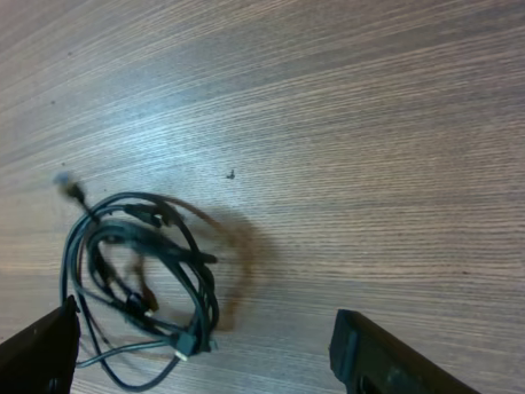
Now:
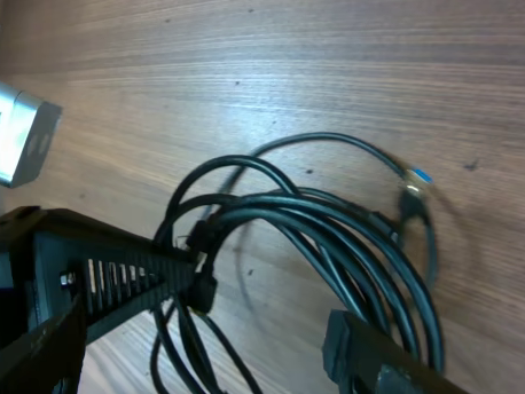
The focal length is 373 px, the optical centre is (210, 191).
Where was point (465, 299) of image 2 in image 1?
[265, 278]
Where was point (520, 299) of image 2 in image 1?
[294, 263]
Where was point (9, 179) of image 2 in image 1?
moved
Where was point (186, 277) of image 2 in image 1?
moved
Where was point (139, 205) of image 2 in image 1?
[27, 296]
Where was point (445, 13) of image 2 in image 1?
[176, 68]
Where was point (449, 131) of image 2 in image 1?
[209, 154]
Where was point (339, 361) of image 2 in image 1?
on the gripper
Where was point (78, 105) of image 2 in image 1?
out of view
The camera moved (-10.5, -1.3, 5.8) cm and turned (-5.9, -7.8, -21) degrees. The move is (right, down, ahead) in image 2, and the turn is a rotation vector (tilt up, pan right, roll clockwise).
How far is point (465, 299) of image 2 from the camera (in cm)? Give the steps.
In image 1: (265, 278)
Lens distortion: small
With the camera's turn undone = (265, 278) rotated by (5.9, 7.8, 21) degrees = (287, 264)
Disparity in x = 287 − 465 = -178 px
Pixels from centre = 287 − 210 = 77 px
Depth = (focal length × move right − pixels from centre × move ahead) / disparity = (373 × (-10.5) − 77 × 5.8) / (-178) = (-3916.5 − 446.6) / (-178) = -4363.1 / (-178) = 24.5 cm
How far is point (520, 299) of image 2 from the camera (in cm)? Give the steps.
In image 1: (294, 263)
Lens distortion: small
With the camera's turn undone = (294, 263) rotated by (5.9, 7.8, 21) degrees = (321, 261)
Disparity in x = 321 − 520 = -199 px
Pixels from centre = 321 − 210 = 111 px
Depth = (focal length × move right − pixels from centre × move ahead) / disparity = (373 × (-10.5) − 111 × 5.8) / (-199) = (-3916.5 − 643.8) / (-199) = -4560.3 / (-199) = 22.9 cm
